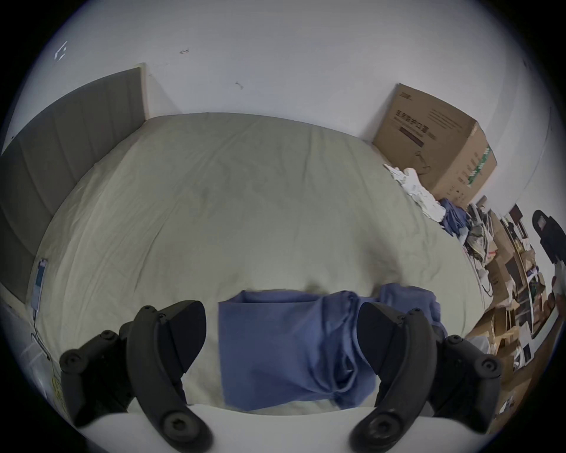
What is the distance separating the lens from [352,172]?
0.563 metres

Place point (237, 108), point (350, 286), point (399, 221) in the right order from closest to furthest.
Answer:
1. point (350, 286)
2. point (399, 221)
3. point (237, 108)

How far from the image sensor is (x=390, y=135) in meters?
0.813

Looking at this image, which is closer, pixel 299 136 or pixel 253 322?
pixel 253 322

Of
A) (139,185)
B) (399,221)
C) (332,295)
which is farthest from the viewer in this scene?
(399,221)

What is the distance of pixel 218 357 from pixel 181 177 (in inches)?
15.80

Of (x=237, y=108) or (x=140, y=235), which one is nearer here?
(x=140, y=235)

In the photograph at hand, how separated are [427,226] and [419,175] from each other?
0.339 metres

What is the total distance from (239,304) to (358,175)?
1.874 feet

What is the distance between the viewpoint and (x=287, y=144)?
59.4 cm

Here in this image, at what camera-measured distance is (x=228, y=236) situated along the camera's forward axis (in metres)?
0.296

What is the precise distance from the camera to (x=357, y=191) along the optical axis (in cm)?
48.3

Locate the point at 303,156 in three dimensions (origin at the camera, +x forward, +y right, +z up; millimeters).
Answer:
(549, 70, 246)

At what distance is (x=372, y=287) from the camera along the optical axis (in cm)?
28.8

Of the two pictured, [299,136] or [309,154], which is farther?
[299,136]

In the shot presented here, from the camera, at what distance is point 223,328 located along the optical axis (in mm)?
195

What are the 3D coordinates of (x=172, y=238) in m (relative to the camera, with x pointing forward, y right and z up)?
(0.265, -0.203, -0.020)

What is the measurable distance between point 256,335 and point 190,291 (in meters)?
0.119

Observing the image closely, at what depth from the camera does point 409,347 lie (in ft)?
0.136

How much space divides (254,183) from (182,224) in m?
0.197

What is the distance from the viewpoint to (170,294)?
0.206 meters

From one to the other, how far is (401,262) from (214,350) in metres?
0.430

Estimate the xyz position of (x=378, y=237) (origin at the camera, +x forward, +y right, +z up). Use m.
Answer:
(0.377, 0.240, -0.026)
